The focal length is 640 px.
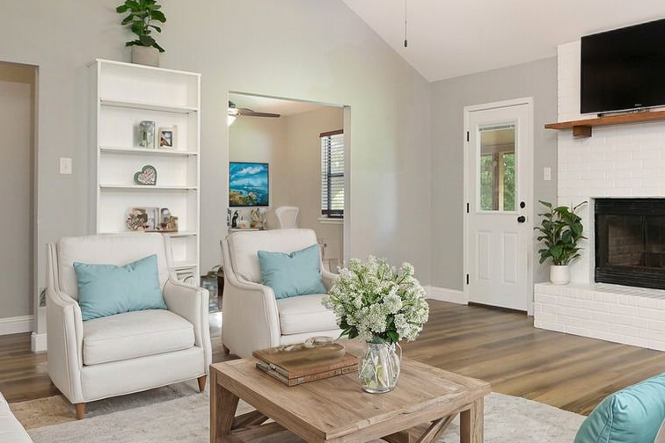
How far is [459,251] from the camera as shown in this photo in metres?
7.04

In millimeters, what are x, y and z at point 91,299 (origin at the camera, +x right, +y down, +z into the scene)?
(-1314, 429, 3994)

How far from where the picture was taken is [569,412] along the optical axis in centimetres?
336

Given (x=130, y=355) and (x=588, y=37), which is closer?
(x=130, y=355)

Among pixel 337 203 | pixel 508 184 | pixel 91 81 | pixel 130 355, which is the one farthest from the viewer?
pixel 337 203

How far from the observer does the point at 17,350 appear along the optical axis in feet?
17.5

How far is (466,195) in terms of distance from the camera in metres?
6.92

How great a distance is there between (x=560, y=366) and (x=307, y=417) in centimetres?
263

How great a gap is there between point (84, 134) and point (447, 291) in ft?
12.9

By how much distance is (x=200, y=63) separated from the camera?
19.5 ft

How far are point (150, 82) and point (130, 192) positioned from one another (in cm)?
94

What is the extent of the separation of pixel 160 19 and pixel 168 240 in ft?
6.17

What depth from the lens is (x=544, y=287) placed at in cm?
559

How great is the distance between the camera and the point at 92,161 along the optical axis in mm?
5448

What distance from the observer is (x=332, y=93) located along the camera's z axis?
6.70 m

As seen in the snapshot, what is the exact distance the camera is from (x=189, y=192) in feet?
19.2

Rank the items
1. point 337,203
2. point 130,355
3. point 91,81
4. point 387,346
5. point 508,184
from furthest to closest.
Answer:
1. point 337,203
2. point 508,184
3. point 91,81
4. point 130,355
5. point 387,346

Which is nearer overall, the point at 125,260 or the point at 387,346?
the point at 387,346

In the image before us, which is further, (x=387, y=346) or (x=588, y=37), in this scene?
(x=588, y=37)

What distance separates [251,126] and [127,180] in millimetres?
4894

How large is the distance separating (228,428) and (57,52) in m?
3.64

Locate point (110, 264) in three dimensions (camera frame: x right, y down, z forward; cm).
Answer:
(-129, 25, 423)

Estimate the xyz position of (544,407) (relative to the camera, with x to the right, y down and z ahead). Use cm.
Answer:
(119, 103, 347)
